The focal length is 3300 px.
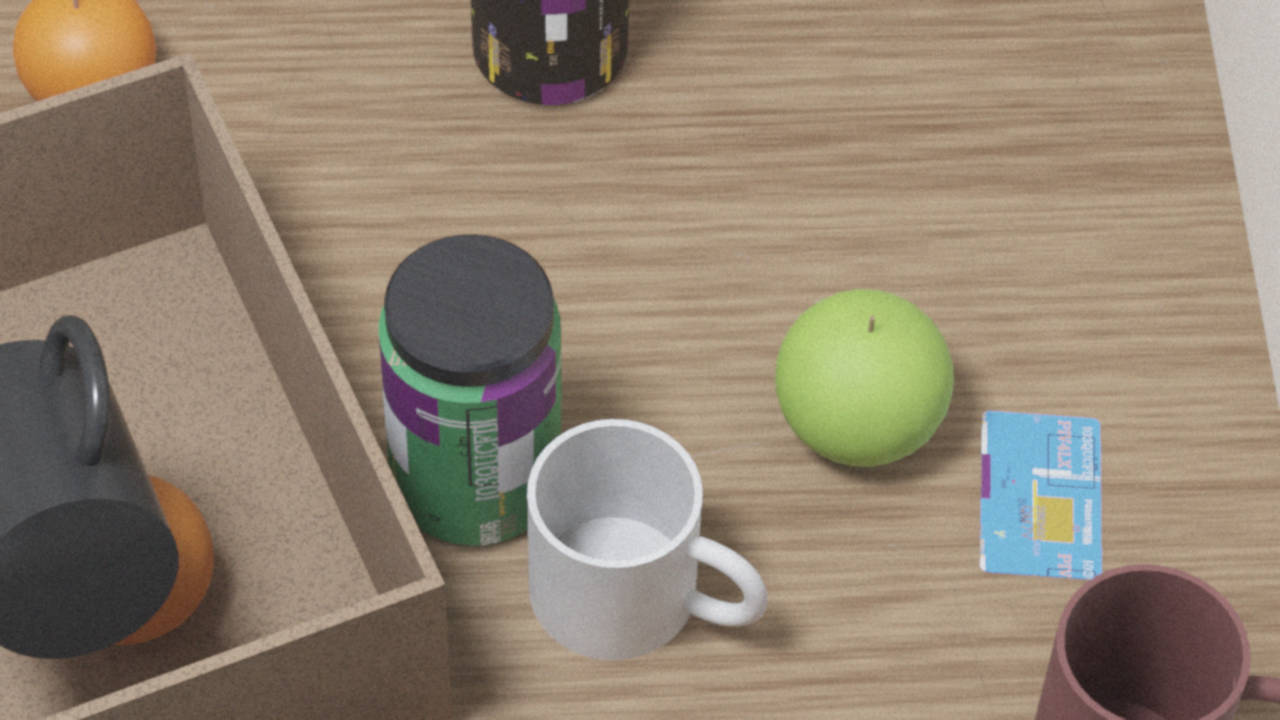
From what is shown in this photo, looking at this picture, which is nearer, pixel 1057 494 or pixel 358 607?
pixel 358 607

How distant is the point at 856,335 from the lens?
145.0 centimetres

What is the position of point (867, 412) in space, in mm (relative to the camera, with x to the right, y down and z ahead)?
(100, 23, 1445)

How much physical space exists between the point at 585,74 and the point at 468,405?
27.6cm

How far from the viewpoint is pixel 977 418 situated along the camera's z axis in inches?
59.63

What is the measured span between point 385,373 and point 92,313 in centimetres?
20.5

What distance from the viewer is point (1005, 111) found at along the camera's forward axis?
1618mm

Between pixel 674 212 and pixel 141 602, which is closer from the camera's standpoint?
pixel 141 602

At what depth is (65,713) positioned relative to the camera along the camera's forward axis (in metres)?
1.28

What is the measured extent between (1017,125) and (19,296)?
487 mm

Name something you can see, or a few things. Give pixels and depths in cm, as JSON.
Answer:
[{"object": "card", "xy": [1040, 495], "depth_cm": 149.1}]

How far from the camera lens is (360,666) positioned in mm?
1343

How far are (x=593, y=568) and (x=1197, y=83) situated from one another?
0.45 meters

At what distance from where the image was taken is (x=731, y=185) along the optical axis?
5.210 ft

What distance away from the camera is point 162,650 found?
56.43 inches

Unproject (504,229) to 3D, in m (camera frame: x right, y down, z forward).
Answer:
(-0.065, -0.062, 1.570)

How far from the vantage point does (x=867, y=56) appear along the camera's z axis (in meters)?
1.64

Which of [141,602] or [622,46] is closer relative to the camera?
[141,602]
